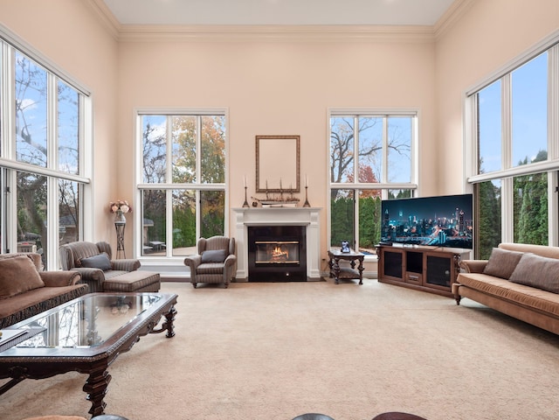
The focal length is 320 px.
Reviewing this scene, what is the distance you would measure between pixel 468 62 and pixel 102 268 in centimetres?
705

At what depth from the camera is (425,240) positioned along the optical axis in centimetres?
553

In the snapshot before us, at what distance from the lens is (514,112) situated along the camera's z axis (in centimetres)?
484

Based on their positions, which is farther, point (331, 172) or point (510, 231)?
point (331, 172)

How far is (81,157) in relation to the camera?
573cm

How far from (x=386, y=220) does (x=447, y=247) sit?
1224 mm

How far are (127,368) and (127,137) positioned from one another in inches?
210

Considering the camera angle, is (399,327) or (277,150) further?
(277,150)

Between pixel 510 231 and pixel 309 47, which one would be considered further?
pixel 309 47

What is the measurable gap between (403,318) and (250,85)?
17.2 feet

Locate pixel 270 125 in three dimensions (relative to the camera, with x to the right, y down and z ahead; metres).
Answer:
(-0.19, -1.76, 6.67)

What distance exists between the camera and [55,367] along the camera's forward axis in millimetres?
1950

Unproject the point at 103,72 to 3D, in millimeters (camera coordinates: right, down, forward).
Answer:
(-3379, -2641, 6148)

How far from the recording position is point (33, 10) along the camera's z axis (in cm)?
431

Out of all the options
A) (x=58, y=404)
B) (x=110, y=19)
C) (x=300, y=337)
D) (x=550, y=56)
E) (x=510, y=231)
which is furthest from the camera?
(x=110, y=19)

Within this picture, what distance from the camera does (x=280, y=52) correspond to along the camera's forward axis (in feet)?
21.9

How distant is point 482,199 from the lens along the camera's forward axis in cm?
562

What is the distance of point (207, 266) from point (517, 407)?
4.62 meters

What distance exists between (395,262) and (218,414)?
475 cm

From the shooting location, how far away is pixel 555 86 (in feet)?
13.5

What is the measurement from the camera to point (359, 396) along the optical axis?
2230 mm

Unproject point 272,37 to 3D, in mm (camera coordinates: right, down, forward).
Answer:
(-136, -3577, 6641)

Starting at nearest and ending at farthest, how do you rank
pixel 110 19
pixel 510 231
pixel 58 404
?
pixel 58 404, pixel 510 231, pixel 110 19
